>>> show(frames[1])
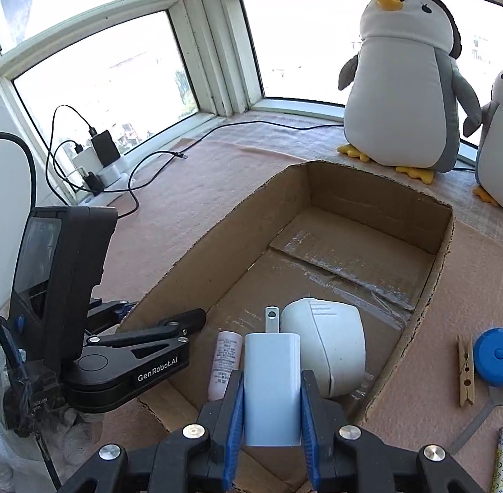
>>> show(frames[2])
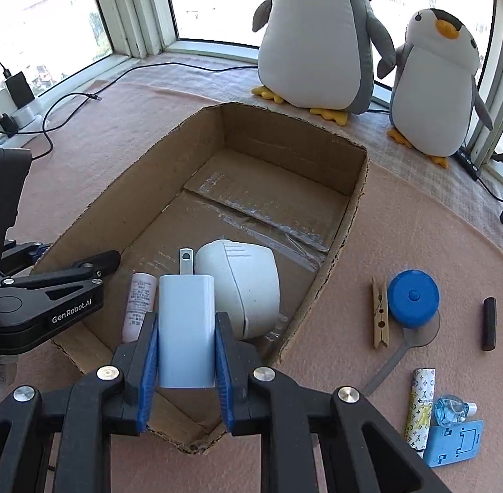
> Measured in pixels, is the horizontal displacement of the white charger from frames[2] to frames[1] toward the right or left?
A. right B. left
A
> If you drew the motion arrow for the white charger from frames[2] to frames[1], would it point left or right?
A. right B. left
A
